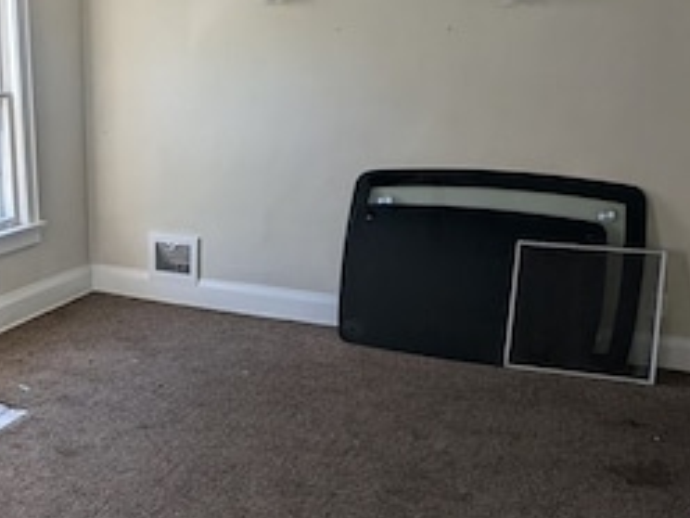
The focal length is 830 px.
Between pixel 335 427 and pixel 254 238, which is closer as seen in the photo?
pixel 335 427

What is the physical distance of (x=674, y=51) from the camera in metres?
4.05

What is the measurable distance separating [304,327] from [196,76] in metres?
1.52

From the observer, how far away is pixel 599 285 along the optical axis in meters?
4.16

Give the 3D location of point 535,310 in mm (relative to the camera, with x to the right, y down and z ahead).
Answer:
(887, 254, 4185)

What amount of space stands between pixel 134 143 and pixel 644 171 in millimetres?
2687

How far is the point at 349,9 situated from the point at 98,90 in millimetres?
1528

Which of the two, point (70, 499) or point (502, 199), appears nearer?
point (70, 499)

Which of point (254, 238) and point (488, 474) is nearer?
point (488, 474)

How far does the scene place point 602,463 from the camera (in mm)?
3230

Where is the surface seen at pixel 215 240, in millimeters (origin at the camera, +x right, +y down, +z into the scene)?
(-768, -103, 4789)

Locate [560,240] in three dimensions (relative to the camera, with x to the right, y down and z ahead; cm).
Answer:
(99, -8, 417)

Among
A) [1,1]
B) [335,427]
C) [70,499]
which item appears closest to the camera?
[70,499]

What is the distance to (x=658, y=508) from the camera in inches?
116

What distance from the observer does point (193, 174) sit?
4734mm

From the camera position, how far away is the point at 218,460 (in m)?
3.01

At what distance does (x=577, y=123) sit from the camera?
421cm

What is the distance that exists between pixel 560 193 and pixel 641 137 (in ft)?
1.39

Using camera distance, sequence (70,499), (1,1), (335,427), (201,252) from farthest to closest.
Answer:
(201,252) > (1,1) > (335,427) > (70,499)

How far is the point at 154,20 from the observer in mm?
4587

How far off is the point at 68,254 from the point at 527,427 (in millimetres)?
2789

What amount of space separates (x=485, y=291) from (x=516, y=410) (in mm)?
739

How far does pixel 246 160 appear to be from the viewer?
183 inches
